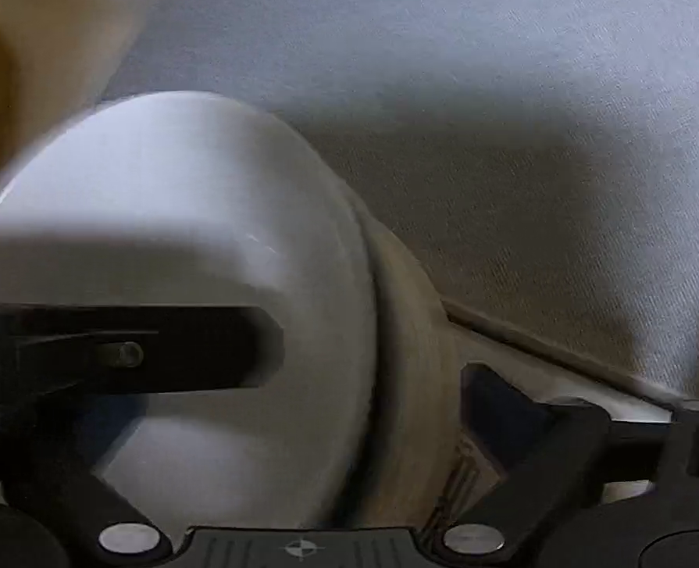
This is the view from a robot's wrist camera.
3D dist pixel [629, 168] to pixel [640, 514]: 123 mm
pixel [622, 298] depth: 149 mm
pixel [561, 151] depth: 167 mm
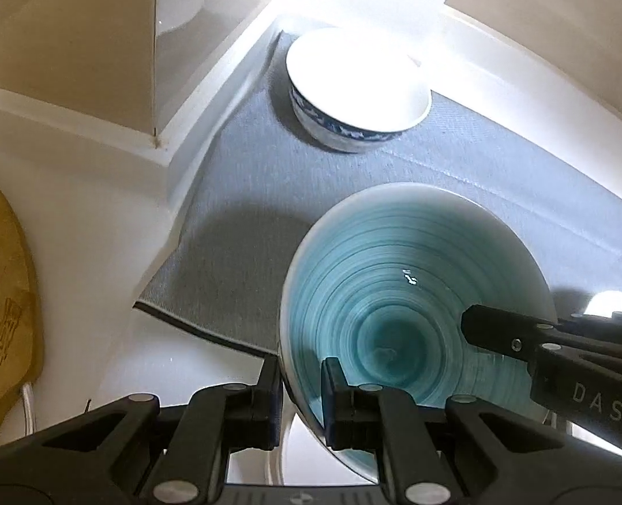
3D dist pixel [249, 362] to pixel [392, 445]: 193 mm
pixel [249, 362] depth: 259 mm
pixel [170, 64] depth: 228 mm
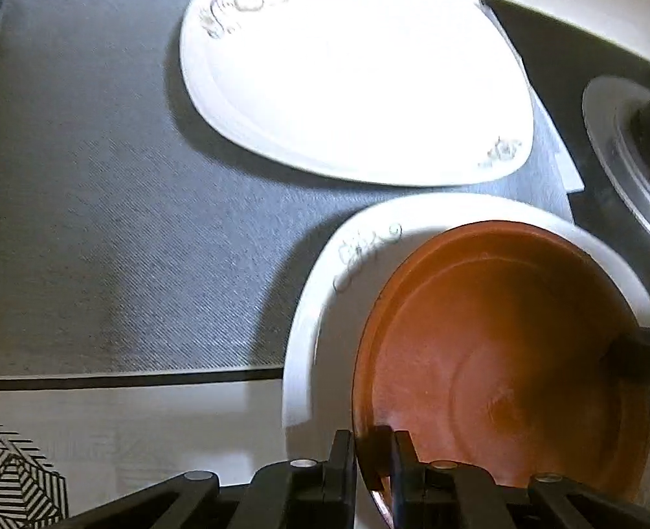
3D dist pixel [87, 318] to pixel [89, 282]: 16 mm
pixel [87, 318] depth: 186 mm
pixel [50, 470] depth: 155 mm
